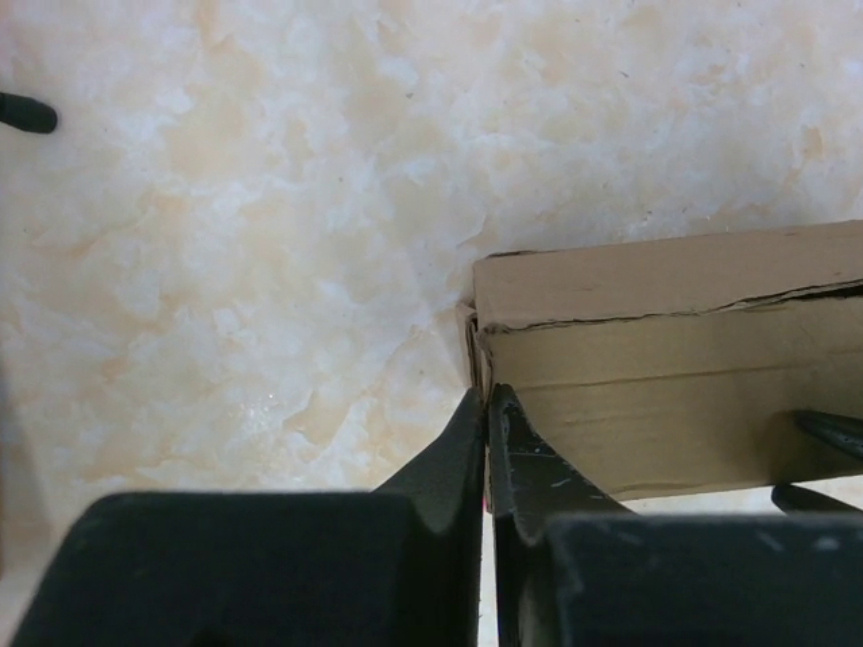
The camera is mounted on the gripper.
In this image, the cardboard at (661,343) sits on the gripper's right.
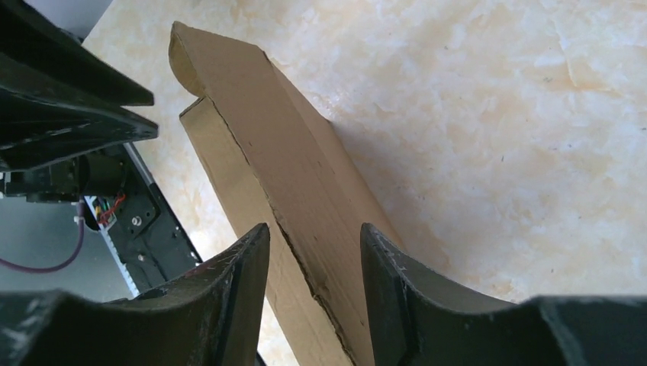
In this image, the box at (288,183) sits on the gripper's left.
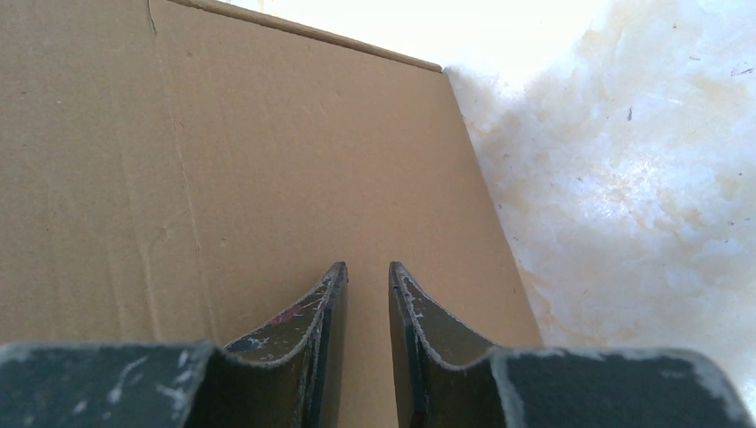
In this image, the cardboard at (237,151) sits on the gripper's left.
